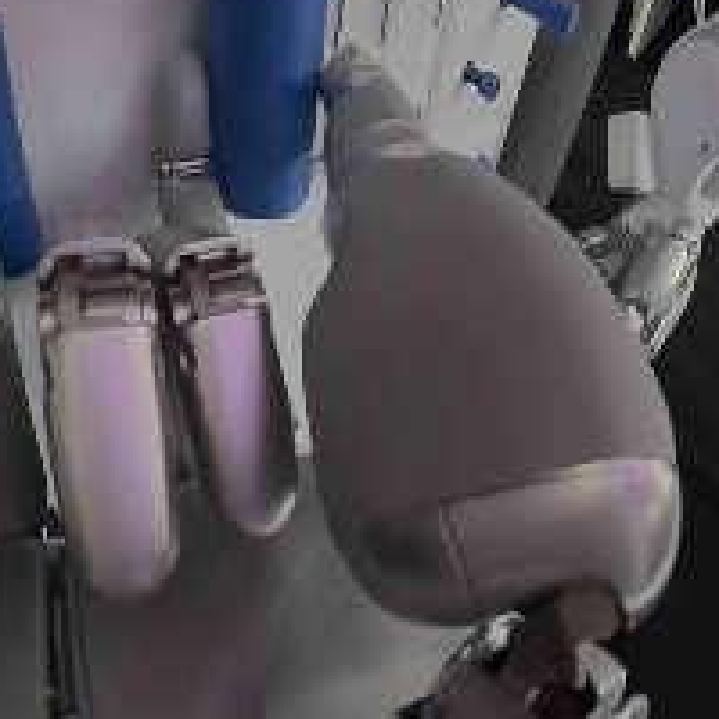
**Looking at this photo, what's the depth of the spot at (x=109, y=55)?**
9.9 centimetres

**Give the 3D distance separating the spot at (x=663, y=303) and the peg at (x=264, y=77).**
36.5 centimetres

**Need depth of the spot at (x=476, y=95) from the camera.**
27.4 centimetres

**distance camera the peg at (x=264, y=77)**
10.7 centimetres

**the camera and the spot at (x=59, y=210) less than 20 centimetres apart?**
Yes

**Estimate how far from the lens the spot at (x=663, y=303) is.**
35.3 centimetres

